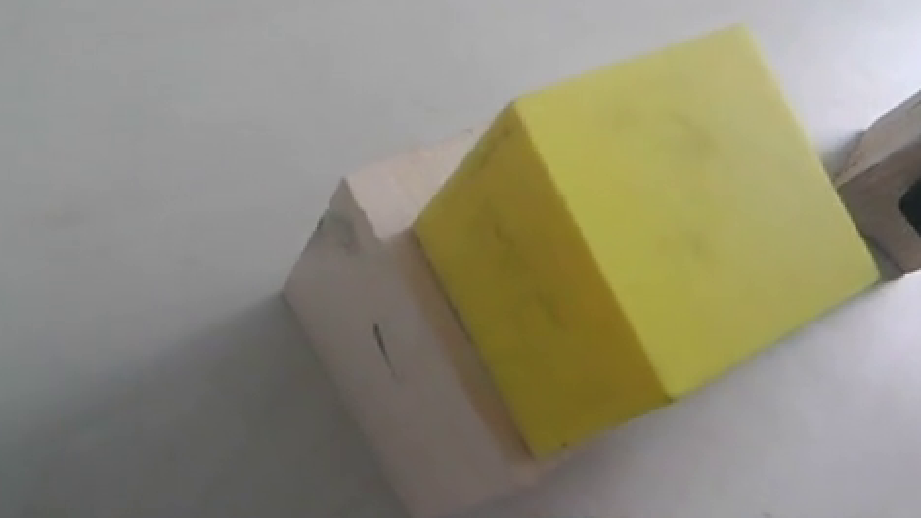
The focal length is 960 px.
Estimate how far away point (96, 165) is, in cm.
27.0
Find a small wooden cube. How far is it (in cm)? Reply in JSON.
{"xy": [370, 303], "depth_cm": 23.3}
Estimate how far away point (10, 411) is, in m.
0.244
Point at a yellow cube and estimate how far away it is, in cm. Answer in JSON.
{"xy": [644, 225], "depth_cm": 17.1}
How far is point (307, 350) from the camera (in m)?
0.281
